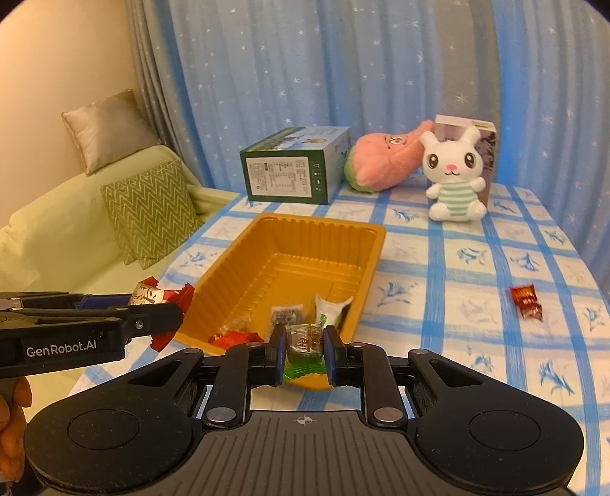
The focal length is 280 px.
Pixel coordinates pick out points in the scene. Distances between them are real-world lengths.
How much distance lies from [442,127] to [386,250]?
29.4cm

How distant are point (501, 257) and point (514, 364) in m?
0.21

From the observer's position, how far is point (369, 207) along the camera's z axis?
59.0cm

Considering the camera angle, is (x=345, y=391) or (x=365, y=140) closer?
(x=345, y=391)

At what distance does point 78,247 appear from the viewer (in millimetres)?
977

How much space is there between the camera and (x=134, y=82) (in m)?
1.17

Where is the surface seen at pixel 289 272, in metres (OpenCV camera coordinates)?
(-0.023, 0.013, 0.454)

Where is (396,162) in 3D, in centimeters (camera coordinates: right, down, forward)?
(20.1, -22.3, 57.5)

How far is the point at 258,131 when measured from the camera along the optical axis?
1.08 meters

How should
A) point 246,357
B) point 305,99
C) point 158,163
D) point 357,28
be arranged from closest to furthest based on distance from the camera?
point 246,357 < point 357,28 < point 305,99 < point 158,163

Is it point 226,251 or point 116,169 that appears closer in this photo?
point 226,251

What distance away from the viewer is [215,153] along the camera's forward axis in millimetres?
1285

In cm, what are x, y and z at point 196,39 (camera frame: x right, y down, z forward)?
(-47.7, -99.6, 90.5)

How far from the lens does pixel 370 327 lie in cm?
35.1

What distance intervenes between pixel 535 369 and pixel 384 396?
0.33 m

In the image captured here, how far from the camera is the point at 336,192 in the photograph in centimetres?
64.8

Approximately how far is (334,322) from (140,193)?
1.09 metres

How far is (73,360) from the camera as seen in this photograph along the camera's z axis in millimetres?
81

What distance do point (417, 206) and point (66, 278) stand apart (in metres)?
1.39

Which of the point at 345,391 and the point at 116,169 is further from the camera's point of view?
the point at 116,169

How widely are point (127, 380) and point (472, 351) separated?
35.0cm

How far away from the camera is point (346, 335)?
0.27 metres

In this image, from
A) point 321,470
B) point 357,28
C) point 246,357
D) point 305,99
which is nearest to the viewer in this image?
point 321,470
